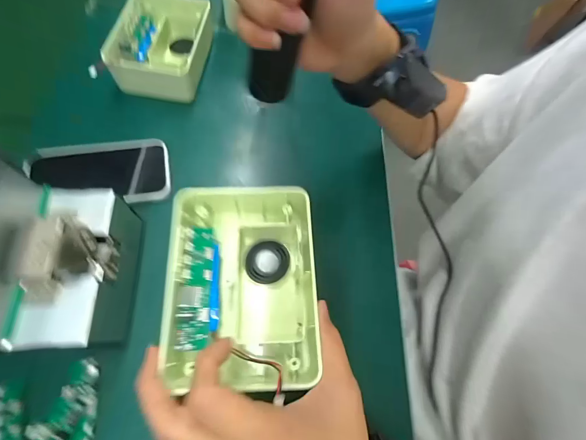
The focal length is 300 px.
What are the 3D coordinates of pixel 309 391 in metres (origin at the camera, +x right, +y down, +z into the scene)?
(0.010, 0.105, 0.189)

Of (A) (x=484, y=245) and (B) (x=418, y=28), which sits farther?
(B) (x=418, y=28)

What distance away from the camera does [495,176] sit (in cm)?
25.6

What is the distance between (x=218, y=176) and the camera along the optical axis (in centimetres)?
38.5

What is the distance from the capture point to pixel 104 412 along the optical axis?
270mm

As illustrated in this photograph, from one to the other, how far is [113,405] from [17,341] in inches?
4.50

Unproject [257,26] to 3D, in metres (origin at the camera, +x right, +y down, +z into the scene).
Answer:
(-0.022, -0.117, 0.179)

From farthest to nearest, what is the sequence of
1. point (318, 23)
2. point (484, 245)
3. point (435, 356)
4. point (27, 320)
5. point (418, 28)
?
point (418, 28) > point (435, 356) > point (484, 245) > point (27, 320) > point (318, 23)

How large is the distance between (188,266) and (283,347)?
10.0 cm

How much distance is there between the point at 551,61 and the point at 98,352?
1.445 feet

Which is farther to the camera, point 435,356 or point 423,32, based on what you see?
point 423,32

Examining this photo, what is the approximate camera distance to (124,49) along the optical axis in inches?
14.86

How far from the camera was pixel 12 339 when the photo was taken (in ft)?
0.669

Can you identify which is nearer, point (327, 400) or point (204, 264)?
point (327, 400)

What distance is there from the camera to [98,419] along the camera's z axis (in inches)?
10.49

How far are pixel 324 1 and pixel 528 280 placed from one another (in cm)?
23.0

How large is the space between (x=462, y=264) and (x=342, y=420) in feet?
0.633

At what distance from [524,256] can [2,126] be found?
59.2 centimetres

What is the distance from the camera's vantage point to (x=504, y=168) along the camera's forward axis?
0.247m

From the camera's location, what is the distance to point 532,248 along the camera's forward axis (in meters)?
0.219

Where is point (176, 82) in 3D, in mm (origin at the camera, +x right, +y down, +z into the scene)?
(-146, -172, 368)

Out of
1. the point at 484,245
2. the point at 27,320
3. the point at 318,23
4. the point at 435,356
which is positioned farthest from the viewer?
the point at 435,356

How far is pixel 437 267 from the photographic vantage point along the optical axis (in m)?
0.346
